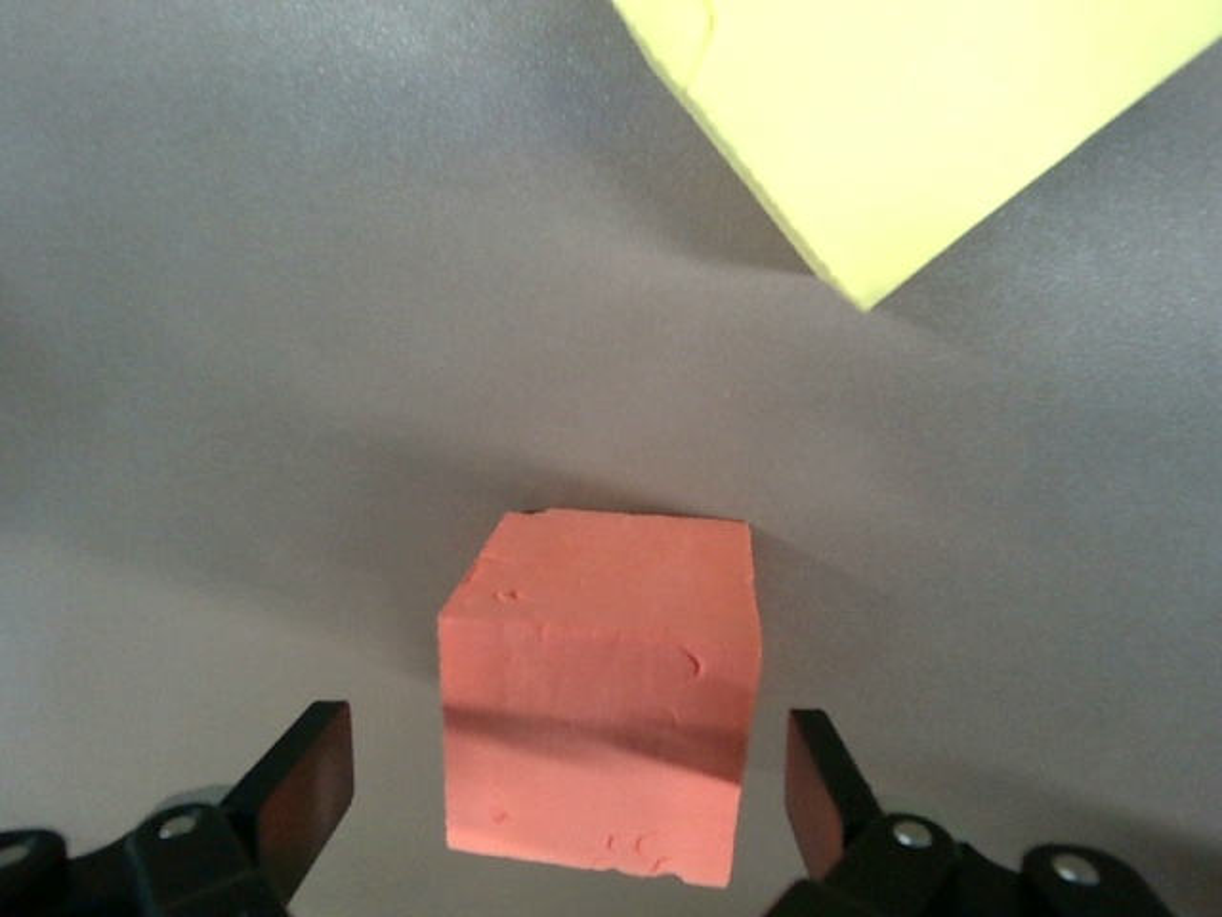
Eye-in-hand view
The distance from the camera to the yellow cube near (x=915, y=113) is 0.10 m.
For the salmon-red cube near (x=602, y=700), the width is 0.06 m.
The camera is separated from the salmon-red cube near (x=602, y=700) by 0.14 m.
